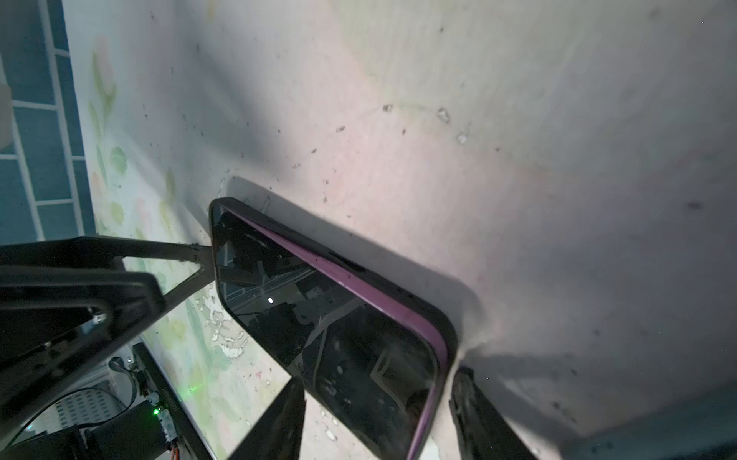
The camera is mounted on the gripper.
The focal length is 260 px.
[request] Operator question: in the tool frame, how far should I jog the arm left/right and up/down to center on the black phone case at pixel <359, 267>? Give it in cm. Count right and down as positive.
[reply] (-0.5, -2.7)
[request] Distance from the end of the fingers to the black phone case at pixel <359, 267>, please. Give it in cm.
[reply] 4.3
